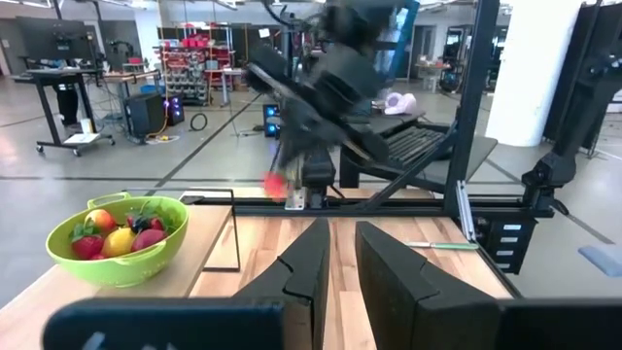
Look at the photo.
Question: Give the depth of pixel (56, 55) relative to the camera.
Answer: Roughly 301.5 cm.

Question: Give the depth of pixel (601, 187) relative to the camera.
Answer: Roughly 248.1 cm.

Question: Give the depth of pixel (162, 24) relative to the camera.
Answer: Roughly 405.4 cm.

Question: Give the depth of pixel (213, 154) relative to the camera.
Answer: Roughly 302.8 cm.

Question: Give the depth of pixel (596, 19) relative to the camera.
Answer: Roughly 302.2 cm.

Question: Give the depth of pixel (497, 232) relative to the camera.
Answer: Roughly 80.3 cm.

